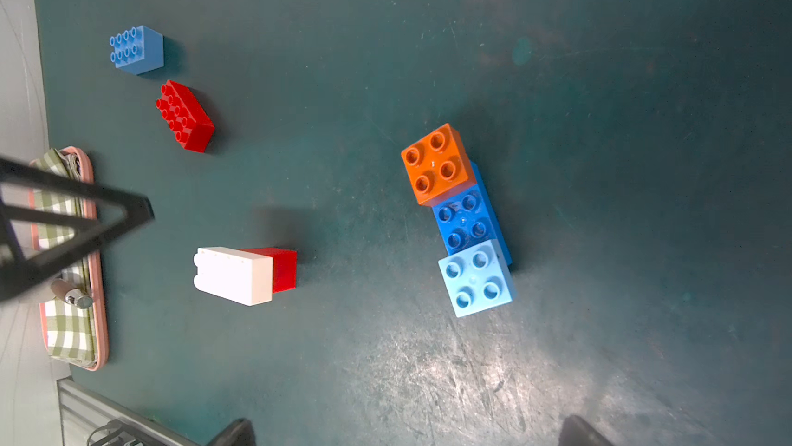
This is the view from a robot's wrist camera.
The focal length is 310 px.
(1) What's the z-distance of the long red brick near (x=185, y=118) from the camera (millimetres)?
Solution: Somewhere near 311 mm.
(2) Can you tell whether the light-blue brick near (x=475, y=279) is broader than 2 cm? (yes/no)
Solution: yes
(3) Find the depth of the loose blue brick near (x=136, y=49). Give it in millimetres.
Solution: 344 mm.
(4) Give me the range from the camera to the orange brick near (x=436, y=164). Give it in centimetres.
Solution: Approximately 17.6 cm.
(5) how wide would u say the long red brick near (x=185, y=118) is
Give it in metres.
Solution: Maybe 0.038 m.
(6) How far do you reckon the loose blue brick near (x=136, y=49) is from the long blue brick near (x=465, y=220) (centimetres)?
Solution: Approximately 41.2 cm.
